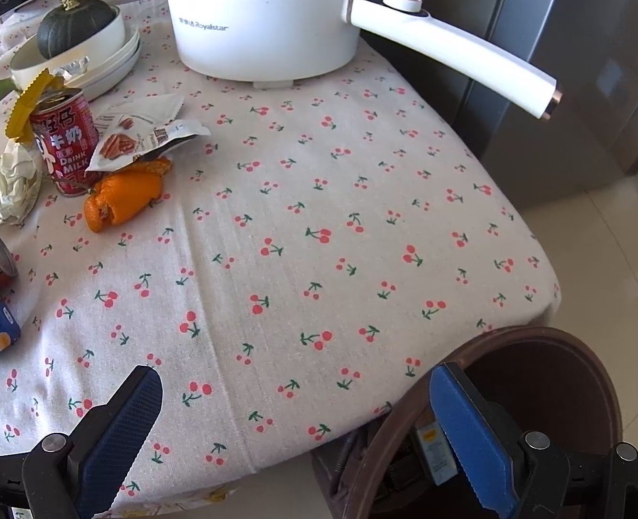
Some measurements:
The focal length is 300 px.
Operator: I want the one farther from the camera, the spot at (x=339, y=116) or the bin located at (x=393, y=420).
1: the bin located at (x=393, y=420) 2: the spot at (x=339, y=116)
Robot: 2: the spot at (x=339, y=116)
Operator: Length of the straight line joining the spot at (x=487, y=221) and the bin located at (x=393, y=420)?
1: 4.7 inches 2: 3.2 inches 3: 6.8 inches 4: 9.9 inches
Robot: 3: 6.8 inches
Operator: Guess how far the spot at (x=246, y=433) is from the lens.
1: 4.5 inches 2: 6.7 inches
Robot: 2: 6.7 inches
